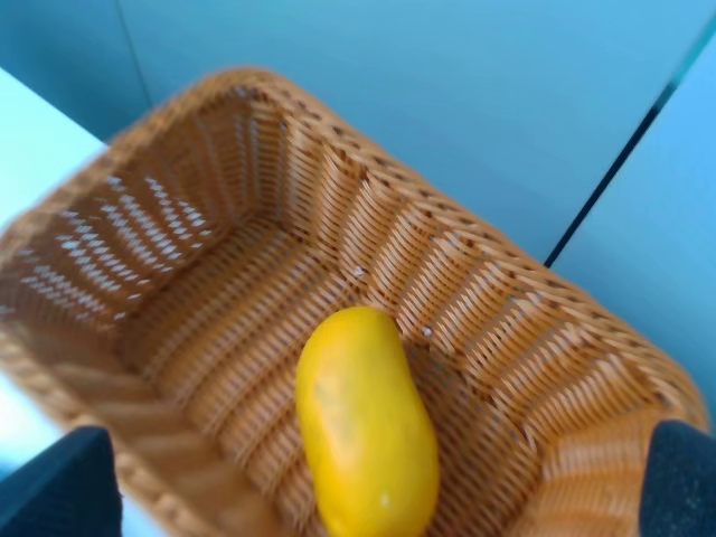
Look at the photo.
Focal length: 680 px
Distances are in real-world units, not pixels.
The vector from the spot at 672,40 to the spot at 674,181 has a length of 73 millimetres.
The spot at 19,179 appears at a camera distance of 368 millimetres.
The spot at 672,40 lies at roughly 286 millimetres from the camera.
